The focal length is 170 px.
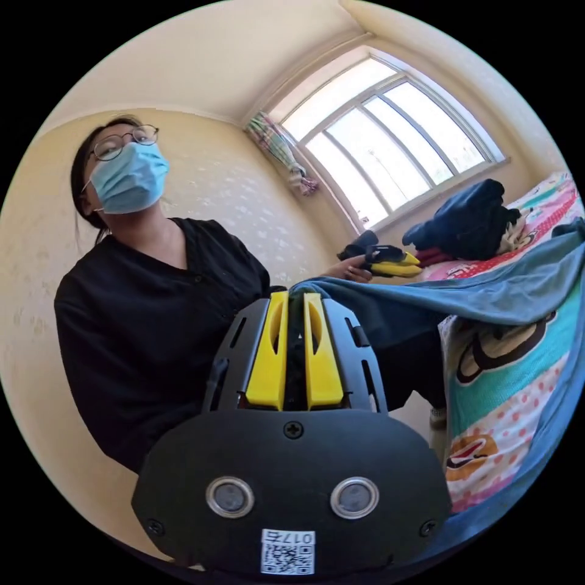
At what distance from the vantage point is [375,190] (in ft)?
4.499

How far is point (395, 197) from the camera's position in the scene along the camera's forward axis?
4.271 feet

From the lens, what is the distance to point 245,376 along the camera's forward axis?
66 mm

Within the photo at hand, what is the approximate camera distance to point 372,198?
1.420 meters

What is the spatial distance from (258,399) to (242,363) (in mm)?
18

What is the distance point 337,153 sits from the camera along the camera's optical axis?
140.2cm

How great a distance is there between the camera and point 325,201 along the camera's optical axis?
4.952 feet

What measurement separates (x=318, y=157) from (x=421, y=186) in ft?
3.711

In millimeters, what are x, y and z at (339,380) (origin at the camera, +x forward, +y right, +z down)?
(64, 20, 34)

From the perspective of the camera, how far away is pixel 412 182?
3.781 ft

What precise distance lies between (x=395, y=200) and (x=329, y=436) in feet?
6.194

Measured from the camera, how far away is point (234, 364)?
70mm

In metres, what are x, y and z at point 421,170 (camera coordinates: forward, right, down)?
(1.032, 1.218, -1.182)

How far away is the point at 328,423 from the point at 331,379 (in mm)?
22

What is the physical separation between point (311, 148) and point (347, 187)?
667 mm

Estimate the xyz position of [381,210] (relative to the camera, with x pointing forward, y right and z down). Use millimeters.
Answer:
(1415, 883, -859)

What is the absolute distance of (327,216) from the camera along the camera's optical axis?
1560 millimetres

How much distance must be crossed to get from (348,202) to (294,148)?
0.852 m
